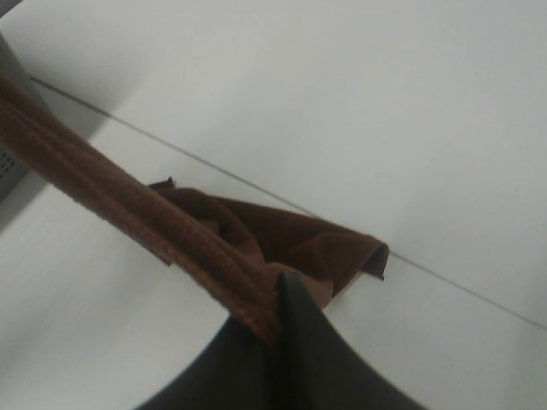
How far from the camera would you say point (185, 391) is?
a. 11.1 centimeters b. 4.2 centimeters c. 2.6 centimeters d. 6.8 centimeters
d
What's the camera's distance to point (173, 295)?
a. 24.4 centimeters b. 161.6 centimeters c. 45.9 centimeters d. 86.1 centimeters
c
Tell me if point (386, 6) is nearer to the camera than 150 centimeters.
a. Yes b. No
a
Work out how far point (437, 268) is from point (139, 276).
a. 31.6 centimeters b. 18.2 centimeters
a
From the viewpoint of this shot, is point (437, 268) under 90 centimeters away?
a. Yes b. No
a
